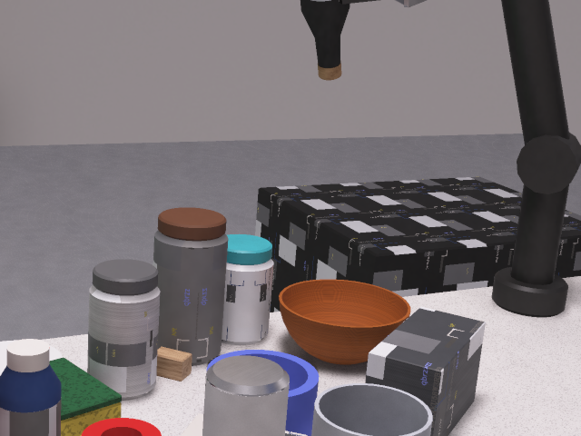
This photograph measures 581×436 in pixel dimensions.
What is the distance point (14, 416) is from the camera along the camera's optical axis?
27.26 inches

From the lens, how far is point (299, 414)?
30.90 inches

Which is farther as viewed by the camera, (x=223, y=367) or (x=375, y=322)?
(x=375, y=322)

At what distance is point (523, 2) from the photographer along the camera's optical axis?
3.496 feet

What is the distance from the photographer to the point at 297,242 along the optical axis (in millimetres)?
2095

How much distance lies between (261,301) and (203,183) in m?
3.826

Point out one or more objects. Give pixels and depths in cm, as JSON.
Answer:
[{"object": "bowl", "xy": [340, 311], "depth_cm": 102.9}, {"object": "jar", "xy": [247, 290], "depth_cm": 96.1}]

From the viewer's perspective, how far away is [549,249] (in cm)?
112.3

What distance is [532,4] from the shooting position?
106.4 centimetres

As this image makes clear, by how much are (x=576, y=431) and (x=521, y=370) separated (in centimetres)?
12.6

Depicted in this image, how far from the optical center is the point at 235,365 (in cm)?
61.8

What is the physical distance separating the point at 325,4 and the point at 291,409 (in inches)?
21.76

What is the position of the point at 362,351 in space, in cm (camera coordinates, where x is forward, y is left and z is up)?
(92.6, -6.9, -12.8)

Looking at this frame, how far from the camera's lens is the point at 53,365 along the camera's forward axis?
0.843 metres

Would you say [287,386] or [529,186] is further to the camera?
[529,186]

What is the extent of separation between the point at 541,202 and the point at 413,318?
313 millimetres

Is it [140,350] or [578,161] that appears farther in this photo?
[578,161]

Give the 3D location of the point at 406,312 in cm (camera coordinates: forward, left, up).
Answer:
(97.1, -11.6, -9.5)
